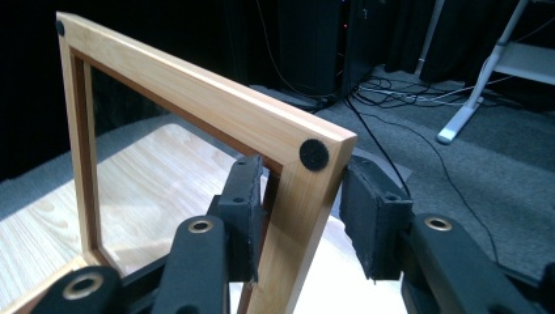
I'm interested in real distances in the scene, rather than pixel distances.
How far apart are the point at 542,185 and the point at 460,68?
0.846 meters

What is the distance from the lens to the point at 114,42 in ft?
0.494

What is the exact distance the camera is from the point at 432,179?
4.153 feet

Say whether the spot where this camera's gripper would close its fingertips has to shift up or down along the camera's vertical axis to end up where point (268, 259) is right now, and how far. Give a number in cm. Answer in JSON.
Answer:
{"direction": "down", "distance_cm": 3.1}

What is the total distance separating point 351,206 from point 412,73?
83.99 inches

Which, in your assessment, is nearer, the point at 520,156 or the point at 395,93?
the point at 520,156

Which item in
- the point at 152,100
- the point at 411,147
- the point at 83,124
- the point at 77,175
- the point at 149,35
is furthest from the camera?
the point at 411,147

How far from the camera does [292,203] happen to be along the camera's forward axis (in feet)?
0.299

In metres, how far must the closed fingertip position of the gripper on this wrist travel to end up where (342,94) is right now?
1.598

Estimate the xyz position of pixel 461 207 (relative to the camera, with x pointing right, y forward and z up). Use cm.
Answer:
(75.3, 115.5, -20.6)

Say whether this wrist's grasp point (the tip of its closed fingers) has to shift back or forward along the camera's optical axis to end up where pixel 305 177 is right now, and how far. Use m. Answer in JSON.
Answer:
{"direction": "back", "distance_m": 0.026}

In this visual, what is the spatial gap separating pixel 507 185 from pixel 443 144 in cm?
31.8

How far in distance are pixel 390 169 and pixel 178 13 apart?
122.4 centimetres

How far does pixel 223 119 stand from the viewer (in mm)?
100

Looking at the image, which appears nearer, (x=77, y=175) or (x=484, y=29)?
(x=77, y=175)

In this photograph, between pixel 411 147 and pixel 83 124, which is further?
pixel 411 147

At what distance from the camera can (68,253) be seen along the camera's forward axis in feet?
1.230

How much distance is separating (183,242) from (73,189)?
504 millimetres

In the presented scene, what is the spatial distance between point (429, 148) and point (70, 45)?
151.8 cm

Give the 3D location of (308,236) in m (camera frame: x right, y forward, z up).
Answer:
(0.010, 0.091, -0.025)

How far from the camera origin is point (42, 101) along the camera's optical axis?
3.841ft

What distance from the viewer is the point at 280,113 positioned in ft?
0.284

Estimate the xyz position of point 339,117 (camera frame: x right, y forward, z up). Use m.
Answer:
(0.357, 1.623, 0.227)

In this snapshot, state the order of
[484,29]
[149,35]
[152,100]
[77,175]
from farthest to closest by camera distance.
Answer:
[484,29]
[149,35]
[77,175]
[152,100]

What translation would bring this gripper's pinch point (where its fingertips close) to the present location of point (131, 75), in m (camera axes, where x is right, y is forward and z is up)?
(-0.086, 0.037, 0.050)

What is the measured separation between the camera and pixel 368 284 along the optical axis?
1.079ft

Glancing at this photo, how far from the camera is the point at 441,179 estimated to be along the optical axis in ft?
4.143
